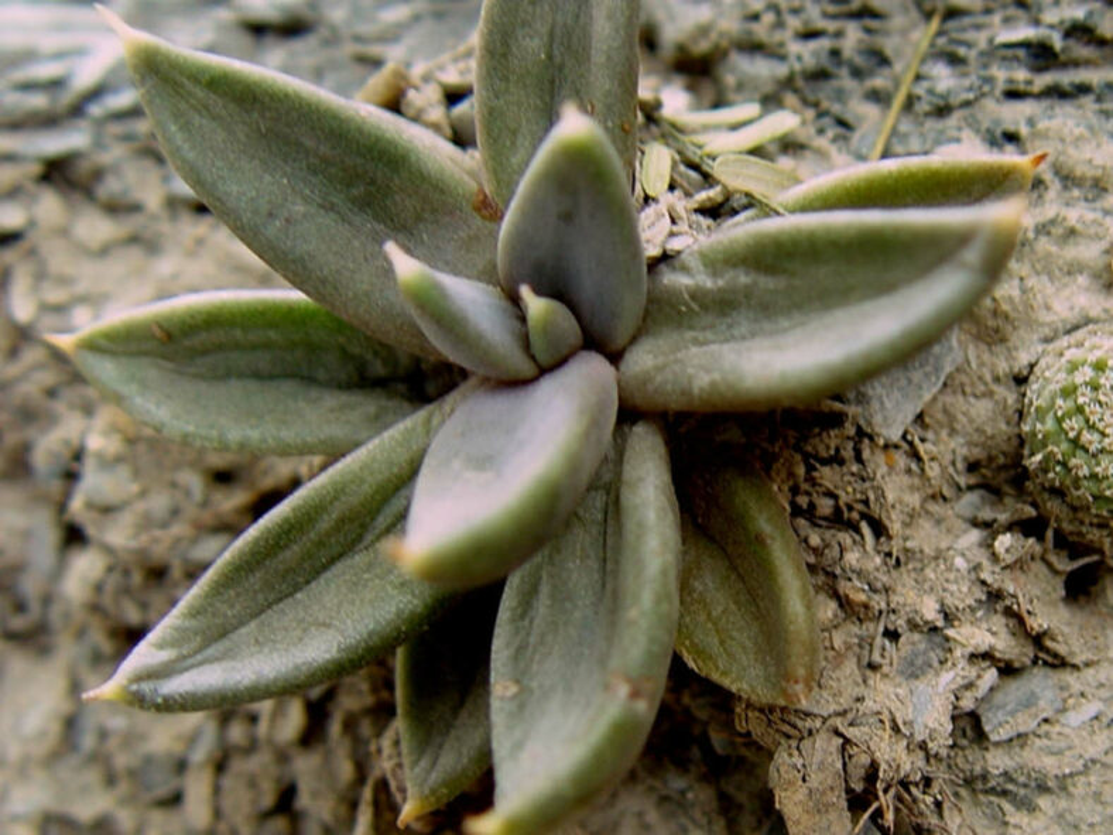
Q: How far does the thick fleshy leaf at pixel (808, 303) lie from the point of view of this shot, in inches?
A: I'd estimate 5.0 inches.
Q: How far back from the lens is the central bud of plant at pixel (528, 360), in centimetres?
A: Close to 13.6 centimetres.
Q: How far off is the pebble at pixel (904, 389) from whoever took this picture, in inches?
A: I'd say 5.9 inches.
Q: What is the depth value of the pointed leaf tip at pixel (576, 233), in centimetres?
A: Depth: 13.0 centimetres.
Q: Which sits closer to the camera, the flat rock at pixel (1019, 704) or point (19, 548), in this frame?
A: The flat rock at pixel (1019, 704), it seems.
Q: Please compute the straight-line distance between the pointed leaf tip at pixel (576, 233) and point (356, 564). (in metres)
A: Estimated: 0.038 metres.
